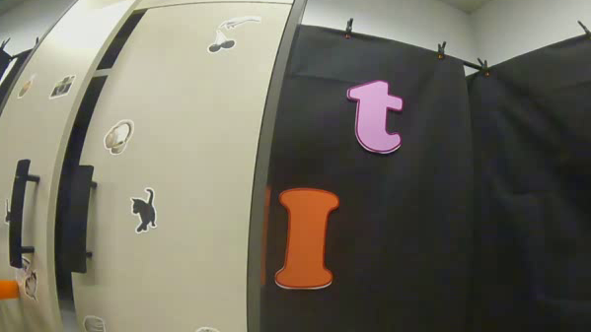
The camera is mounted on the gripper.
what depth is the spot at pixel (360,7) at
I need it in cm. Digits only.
177.7
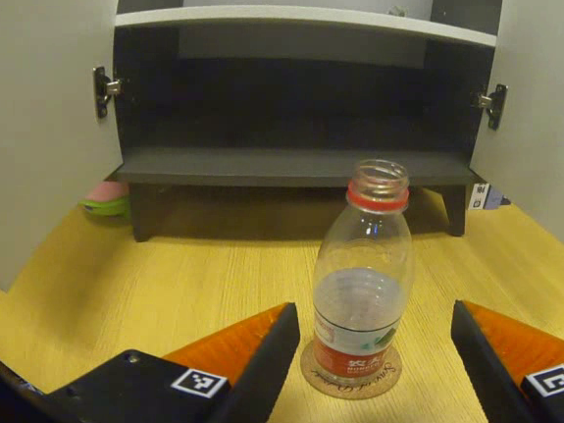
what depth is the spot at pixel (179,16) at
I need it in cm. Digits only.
25.7
